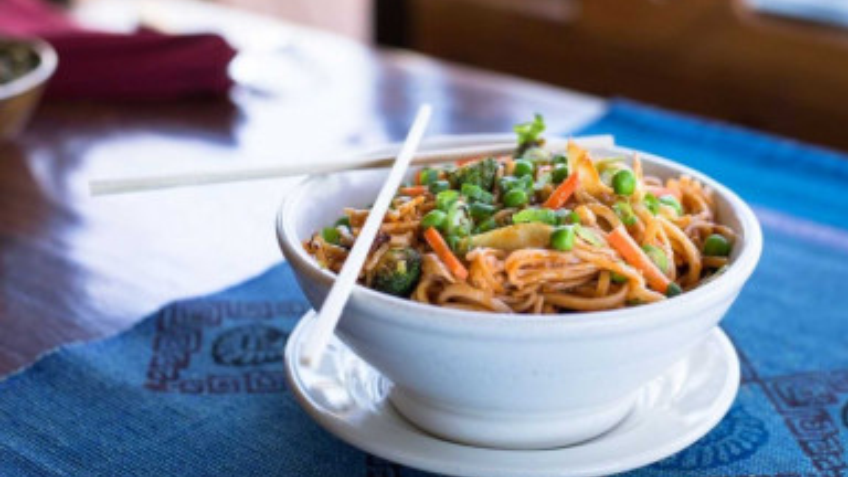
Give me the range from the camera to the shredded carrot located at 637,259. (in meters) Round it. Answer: Roughly 0.62 meters.
